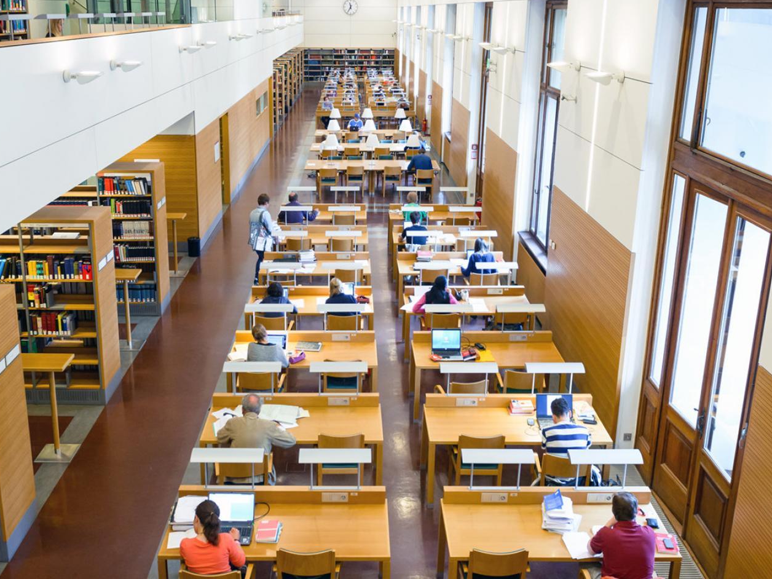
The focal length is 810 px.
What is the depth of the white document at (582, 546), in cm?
547.3
